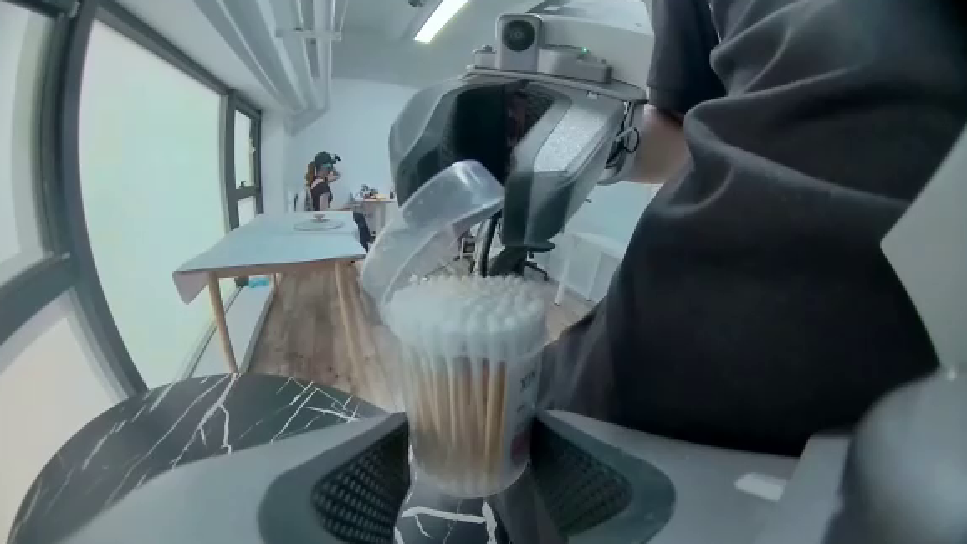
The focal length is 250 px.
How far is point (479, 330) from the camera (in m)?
0.063
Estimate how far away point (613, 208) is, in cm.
246.3
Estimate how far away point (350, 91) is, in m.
2.898
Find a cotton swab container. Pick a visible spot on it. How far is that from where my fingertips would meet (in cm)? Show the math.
Where the fingertips would meet: at (485, 406), depth ≈ 11.0 cm
Cotton swab container: at (472, 335), depth ≈ 6.3 cm
Forward = object depth − fingertip depth = 6.3 − 11.0 = -4.7 cm
Right of the fingertips ≈ -0.7 cm
Down from the fingertips ≈ -4.2 cm
Straight-line distance = √(forward² + right² + down²) = √((-4.7)² + (-0.7)² + (-4.2)²) = 6.3 cm
